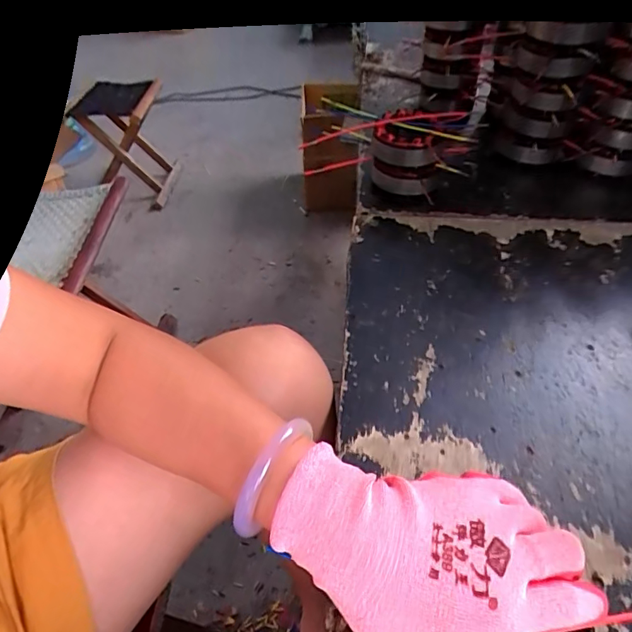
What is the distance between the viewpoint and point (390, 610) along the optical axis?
0.701 feet

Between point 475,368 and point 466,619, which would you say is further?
point 475,368

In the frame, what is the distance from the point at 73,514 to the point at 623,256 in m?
0.566

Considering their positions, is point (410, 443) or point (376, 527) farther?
point (410, 443)

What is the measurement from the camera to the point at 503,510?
9.78 inches

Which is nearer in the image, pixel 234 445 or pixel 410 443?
pixel 234 445

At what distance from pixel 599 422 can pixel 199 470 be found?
306 mm

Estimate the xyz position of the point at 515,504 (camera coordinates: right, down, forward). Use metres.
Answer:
(0.106, 0.100, 0.256)

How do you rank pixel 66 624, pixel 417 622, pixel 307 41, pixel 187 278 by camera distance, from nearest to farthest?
1. pixel 417 622
2. pixel 66 624
3. pixel 187 278
4. pixel 307 41

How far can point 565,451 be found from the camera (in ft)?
1.176

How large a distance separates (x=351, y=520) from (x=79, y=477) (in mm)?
239

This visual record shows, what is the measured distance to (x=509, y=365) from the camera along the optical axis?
1.352ft

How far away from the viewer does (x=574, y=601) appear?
22.9cm

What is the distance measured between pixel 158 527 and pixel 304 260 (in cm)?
112.9

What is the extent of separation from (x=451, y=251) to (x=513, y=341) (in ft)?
0.435

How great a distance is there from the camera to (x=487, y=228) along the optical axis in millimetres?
538

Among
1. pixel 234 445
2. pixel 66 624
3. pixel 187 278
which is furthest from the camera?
pixel 187 278

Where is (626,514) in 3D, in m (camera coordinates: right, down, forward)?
(0.212, 0.136, 0.328)

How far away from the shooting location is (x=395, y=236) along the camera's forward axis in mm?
549

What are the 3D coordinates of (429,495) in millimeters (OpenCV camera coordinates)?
(57, 90, 241)

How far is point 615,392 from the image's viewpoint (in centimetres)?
39.5

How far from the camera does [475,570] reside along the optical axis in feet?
0.721

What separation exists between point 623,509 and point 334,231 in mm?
1192
